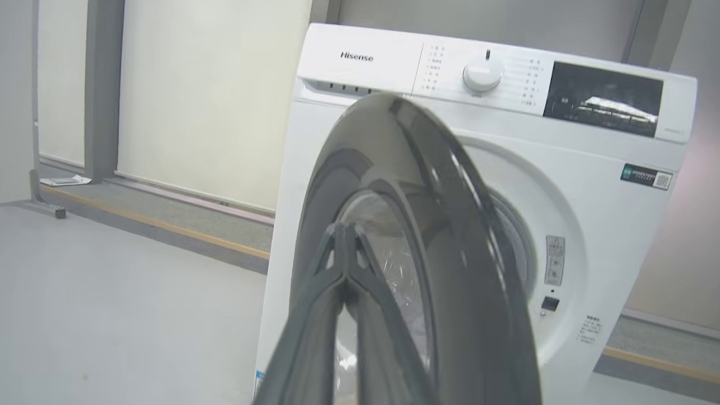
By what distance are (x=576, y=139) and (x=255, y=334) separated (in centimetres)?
102.5

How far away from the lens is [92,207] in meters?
1.445

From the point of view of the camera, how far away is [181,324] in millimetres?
954

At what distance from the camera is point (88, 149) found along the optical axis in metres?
1.586

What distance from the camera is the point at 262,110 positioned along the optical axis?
4.785 feet

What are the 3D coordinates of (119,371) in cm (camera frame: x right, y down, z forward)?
(-64.4, 45.4, 73.6)

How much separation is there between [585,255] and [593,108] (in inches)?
8.61

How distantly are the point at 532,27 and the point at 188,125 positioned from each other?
1723 millimetres

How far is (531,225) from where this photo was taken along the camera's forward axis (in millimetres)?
470

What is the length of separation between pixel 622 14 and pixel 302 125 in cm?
136.5

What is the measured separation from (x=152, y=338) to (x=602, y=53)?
1890mm

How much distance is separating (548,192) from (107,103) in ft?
7.086

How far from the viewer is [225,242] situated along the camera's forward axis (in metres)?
1.338

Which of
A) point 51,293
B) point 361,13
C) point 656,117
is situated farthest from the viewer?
point 361,13

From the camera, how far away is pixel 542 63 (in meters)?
0.410

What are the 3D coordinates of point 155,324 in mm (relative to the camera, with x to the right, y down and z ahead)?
(-680, 406, 931)

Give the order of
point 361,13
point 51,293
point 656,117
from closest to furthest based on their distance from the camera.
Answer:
1. point 656,117
2. point 51,293
3. point 361,13

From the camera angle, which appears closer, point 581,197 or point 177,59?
point 581,197

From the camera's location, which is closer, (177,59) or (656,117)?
(656,117)

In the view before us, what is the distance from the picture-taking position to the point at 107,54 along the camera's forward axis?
1.505m

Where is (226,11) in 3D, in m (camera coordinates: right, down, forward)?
(-0.667, -0.954, 1.392)

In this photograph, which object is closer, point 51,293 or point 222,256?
point 51,293

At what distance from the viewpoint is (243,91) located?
4.785 feet
